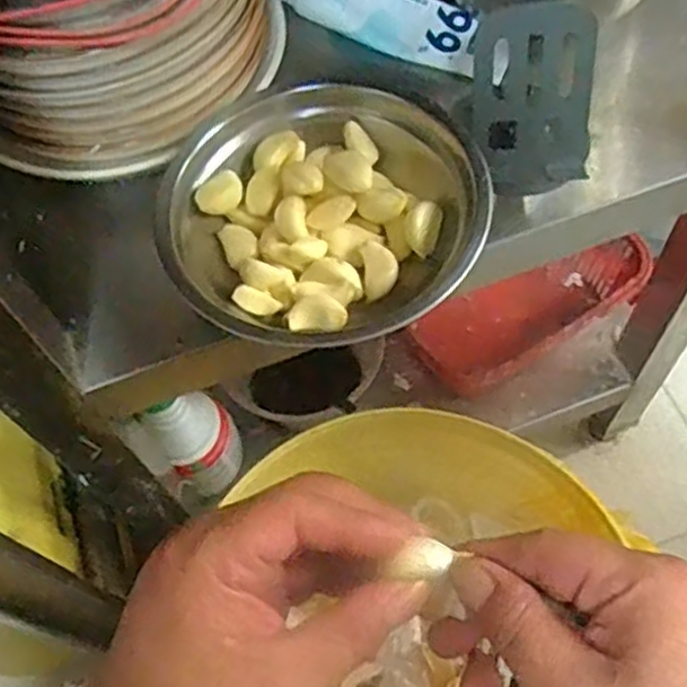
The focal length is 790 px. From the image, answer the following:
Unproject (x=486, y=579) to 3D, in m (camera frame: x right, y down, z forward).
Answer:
(0.051, 0.084, 0.281)

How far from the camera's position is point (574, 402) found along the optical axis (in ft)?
2.302

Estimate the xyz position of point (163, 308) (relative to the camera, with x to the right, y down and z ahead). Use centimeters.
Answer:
(-11.9, -2.3, 51.6)

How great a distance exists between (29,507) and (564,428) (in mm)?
532

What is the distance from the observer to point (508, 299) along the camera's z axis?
75.6 centimetres

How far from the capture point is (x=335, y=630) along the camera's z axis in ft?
0.902

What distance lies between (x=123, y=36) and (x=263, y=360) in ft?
0.591

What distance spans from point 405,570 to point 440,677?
27.0 cm

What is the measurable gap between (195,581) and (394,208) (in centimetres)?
21.9

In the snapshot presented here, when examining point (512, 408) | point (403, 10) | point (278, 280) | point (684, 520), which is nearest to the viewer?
point (278, 280)

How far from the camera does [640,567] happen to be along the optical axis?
0.258 metres

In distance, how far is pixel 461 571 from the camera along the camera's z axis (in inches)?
11.45

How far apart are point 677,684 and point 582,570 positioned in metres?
0.045

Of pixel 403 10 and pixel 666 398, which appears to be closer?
pixel 403 10

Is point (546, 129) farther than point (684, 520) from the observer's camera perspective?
No

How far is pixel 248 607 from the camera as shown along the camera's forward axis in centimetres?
27.0

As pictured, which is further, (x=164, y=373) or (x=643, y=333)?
(x=643, y=333)

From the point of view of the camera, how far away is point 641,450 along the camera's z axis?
0.842m

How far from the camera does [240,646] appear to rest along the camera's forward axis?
0.863ft

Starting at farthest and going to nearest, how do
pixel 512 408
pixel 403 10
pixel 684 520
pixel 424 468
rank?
1. pixel 684 520
2. pixel 512 408
3. pixel 424 468
4. pixel 403 10

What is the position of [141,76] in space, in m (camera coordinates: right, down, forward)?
(-0.104, -0.138, 0.403)

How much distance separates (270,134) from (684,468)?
1.999 feet

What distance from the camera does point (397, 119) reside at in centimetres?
42.9
